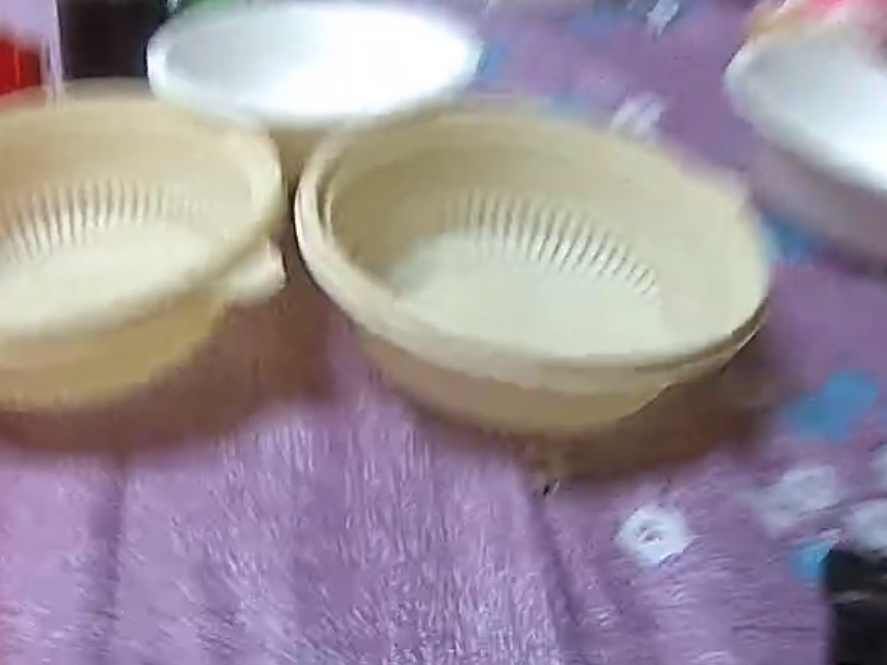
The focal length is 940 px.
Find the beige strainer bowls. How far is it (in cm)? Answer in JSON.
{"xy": [524, 262], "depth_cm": 33.6}
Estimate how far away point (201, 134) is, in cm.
30.6
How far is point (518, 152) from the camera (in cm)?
33.3
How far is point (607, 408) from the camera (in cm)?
27.0
